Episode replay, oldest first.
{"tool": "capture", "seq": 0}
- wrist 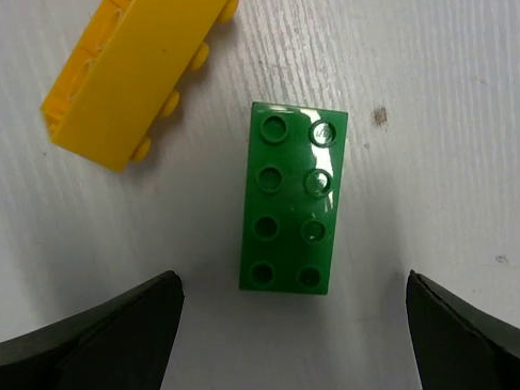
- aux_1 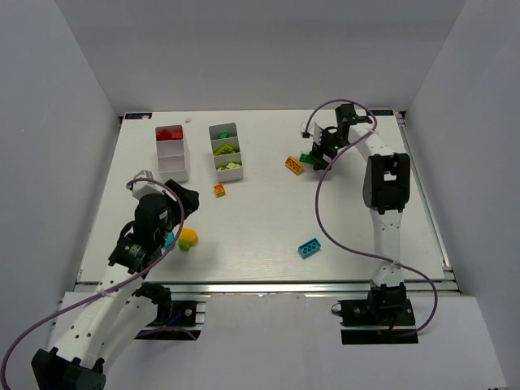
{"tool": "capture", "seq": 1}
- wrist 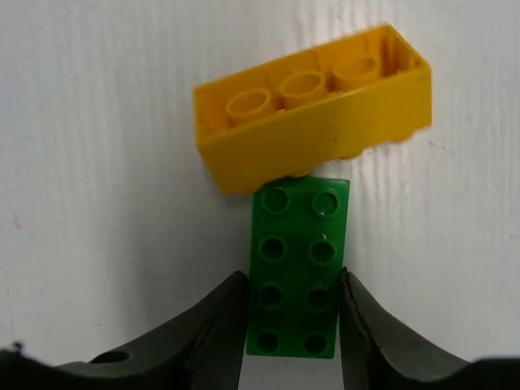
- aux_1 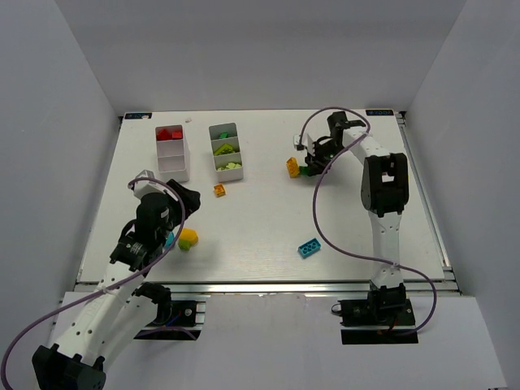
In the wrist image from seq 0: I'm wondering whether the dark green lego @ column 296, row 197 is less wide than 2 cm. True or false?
False.

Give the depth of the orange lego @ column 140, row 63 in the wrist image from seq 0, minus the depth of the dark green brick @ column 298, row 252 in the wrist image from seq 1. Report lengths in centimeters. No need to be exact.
-3 cm.

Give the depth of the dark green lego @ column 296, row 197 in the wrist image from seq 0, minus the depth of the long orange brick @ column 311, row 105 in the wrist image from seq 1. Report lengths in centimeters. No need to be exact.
3 cm.

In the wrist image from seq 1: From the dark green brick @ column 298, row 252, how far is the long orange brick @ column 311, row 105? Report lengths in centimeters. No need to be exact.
5 cm.

